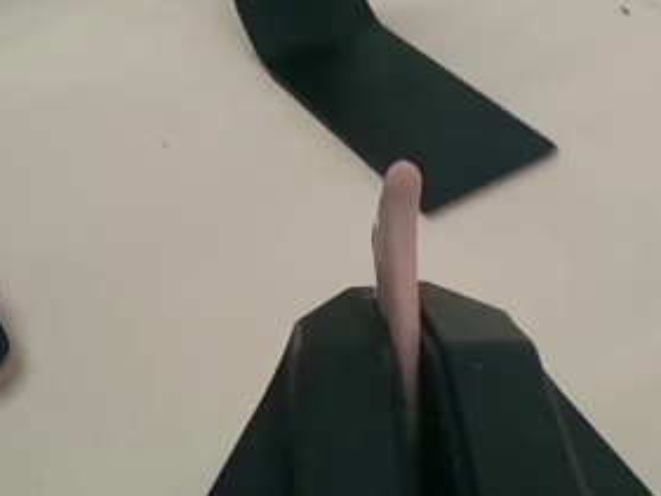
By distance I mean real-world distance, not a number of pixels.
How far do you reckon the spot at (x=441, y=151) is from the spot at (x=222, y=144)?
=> 0.069 m
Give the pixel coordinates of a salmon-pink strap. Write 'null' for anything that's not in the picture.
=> (x=403, y=250)
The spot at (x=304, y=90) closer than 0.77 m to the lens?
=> Yes.
